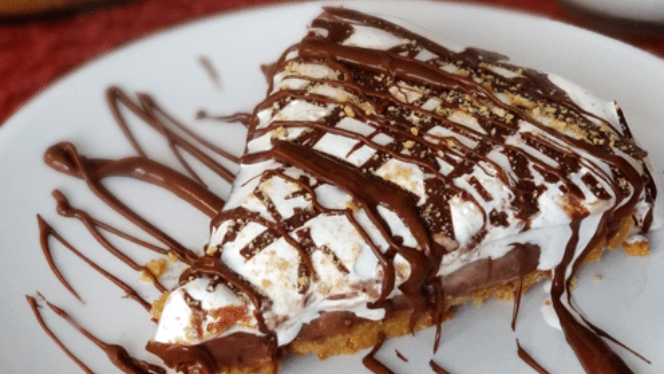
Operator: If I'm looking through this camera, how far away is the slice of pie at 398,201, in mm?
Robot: about 359 mm
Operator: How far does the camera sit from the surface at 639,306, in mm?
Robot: about 370 mm
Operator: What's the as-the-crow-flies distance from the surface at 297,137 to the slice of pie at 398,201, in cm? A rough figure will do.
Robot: about 3 cm
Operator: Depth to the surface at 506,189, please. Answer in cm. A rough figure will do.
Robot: about 37 cm
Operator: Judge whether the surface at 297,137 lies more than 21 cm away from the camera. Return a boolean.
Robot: true
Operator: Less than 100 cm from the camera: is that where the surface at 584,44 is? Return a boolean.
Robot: true
